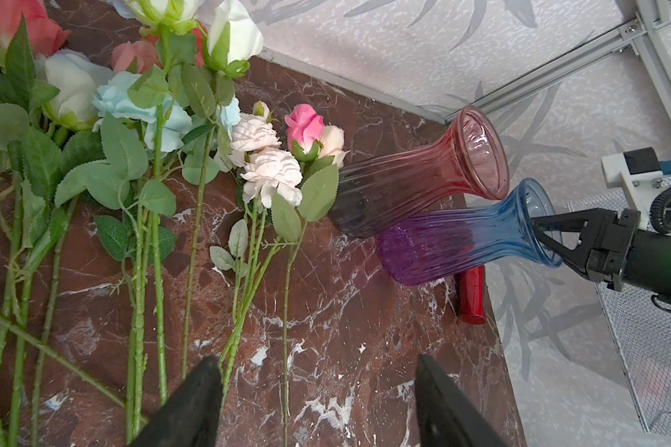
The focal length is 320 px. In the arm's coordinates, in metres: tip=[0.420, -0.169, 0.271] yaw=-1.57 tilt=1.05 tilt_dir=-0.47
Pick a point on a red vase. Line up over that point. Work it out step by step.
Red vase: at (387, 187)
Going straight down, the gripper lands at: (139, 356)
Error right in the image ≈ 0.229 m
Error up in the image ≈ 0.171 m
Image right, in the arm's axes = (cos(yaw), sin(yaw)) = (cos(-1.57), sin(-1.57)) = (0.001, -1.000)
Image up, in the arm's axes = (-sin(yaw), cos(yaw)) = (1.000, 0.001)
Move = error right · image right + error up · image up = 0.229 · (0.001, -1.000) + 0.171 · (1.000, 0.001) = (0.171, -0.229) m
Target = tip + move = (0.420, -0.169) + (0.171, -0.229) = (0.591, -0.398) m
Length of the move = √(0.171² + (-0.229)²) = 0.286 m
Lined up before the move (within 0.02 m)? 0.286 ≥ 0.02, so no
